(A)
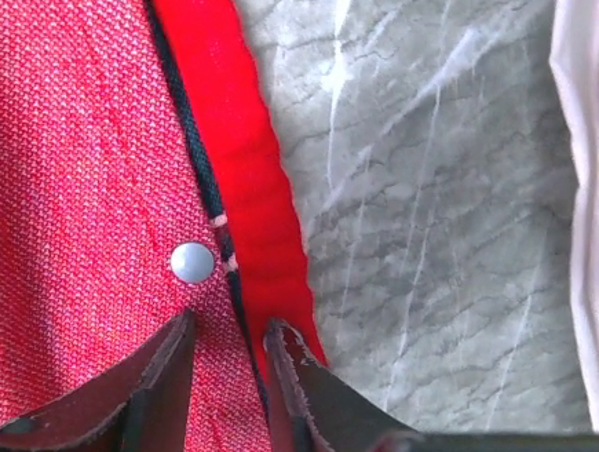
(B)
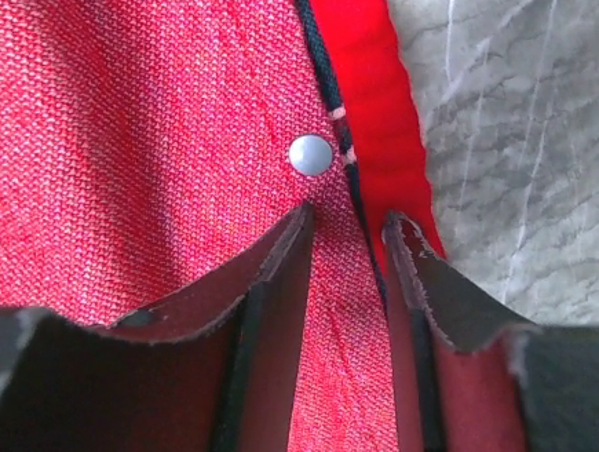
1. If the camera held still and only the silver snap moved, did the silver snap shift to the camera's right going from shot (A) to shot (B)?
Yes.
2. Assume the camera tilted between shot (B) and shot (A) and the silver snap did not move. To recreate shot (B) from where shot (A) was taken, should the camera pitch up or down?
Down.
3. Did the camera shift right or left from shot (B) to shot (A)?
Right.
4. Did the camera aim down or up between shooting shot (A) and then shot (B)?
Down.
